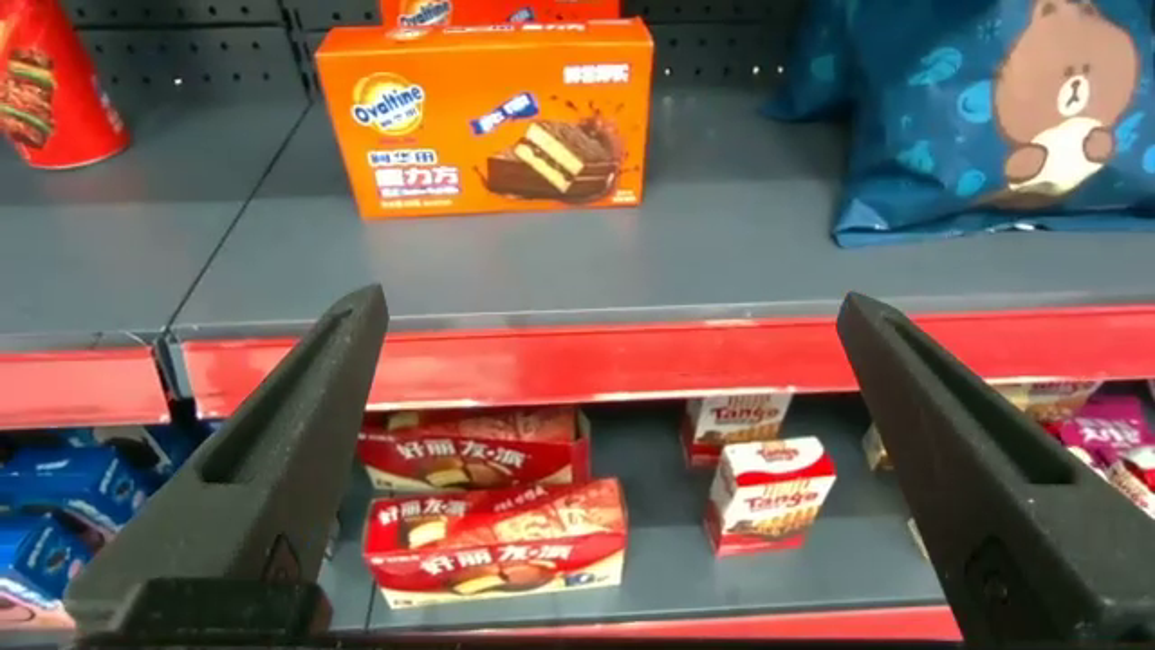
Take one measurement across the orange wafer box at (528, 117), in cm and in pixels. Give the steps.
Real size ≈ 17.8 cm
Opposite edges: (333, 124), (648, 114)
Size in pixels = sqrt((648 - 333)^2 + (124 - 114)^2) = 315 px
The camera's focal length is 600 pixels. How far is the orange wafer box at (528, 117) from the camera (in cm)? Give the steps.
Distance from the camera = focal length * real size / size in pixels = 600 * 17.8 / 315 = 33.9 cm
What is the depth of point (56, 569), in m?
0.536
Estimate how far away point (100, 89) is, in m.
0.416
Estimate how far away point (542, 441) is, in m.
0.602
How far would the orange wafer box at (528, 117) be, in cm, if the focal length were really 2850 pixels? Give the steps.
Distance from the camera = focal length * real size / size in pixels = 2850 * 17.8 / 315 = 161.0 cm
